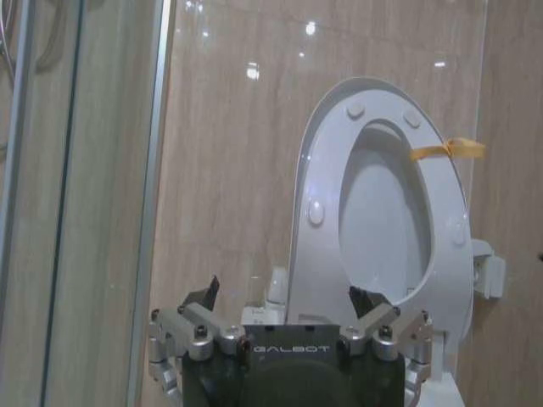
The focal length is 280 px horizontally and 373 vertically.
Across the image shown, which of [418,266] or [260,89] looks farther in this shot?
[260,89]

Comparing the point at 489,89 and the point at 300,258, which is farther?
the point at 489,89

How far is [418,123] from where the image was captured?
633 millimetres

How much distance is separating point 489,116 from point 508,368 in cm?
59.5

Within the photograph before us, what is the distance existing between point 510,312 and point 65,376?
1144 millimetres

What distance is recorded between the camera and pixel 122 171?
2.359 feet

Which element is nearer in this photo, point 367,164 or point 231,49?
point 367,164

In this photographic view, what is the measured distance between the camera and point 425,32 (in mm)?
936

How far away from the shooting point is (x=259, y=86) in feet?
2.92

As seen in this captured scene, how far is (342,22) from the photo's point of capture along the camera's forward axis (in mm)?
923

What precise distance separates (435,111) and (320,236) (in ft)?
2.14

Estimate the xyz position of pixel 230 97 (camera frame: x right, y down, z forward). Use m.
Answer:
(-0.133, -0.260, 0.880)

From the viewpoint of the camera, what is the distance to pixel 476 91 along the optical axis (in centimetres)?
92.6

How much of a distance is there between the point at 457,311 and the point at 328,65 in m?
0.66

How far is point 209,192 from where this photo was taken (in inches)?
33.14

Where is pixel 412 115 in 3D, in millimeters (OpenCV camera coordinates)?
(335, -160, 642)

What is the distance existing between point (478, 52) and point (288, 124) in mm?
704

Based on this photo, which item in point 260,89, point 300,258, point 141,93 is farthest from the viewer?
point 260,89

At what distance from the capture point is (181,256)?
813mm

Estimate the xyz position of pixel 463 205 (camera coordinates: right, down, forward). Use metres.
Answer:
(0.416, 0.000, 0.583)

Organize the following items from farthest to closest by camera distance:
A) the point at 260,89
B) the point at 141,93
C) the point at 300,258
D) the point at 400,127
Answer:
the point at 260,89
the point at 141,93
the point at 400,127
the point at 300,258

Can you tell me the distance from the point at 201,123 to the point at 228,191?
0.18m

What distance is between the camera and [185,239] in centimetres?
82.0
